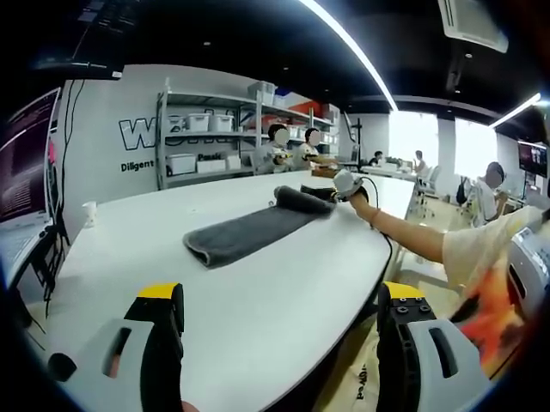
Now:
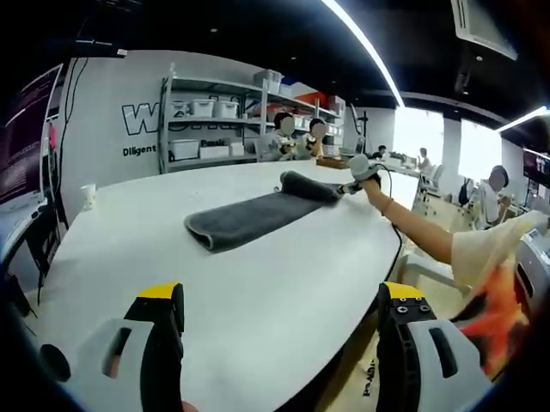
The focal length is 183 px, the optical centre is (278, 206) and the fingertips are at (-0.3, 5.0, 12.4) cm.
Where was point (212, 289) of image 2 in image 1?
[210, 302]
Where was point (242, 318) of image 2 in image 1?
[238, 328]
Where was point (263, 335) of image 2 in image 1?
[257, 343]
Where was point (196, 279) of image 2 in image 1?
[195, 294]
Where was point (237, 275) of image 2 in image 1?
[233, 289]
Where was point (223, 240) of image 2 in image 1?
[220, 256]
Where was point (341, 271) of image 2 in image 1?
[331, 281]
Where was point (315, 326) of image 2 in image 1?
[305, 333]
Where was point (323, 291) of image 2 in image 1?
[313, 300]
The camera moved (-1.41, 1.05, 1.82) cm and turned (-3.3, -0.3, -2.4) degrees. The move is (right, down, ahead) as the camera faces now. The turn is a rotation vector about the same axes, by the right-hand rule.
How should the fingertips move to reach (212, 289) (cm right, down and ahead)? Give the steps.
In image 1: (210, 302)
Lens distortion: too large to triangulate
Depth by eye ≈ 20.5 cm
Right of the camera ≈ -8.4 cm
Down from the camera ≈ 10.7 cm
Offset = (right, down, depth) - fingertips = (-8.4, 10.7, 20.5) - (-0.3, 5.0, 12.4) = (-8.1, 5.7, 8.1) cm
Between the fingers? no
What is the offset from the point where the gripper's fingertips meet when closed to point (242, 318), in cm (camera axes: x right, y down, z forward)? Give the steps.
In image 1: (238, 328)
Lens distortion: too large to triangulate
Depth by eye ≈ 16.9 cm
Right of the camera ≈ -3.9 cm
Down from the camera ≈ 12.2 cm
Offset = (right, down, depth) - fingertips = (-3.9, 12.2, 16.9) - (-0.3, 5.0, 12.4) = (-3.6, 7.2, 4.5) cm
Between the fingers? no
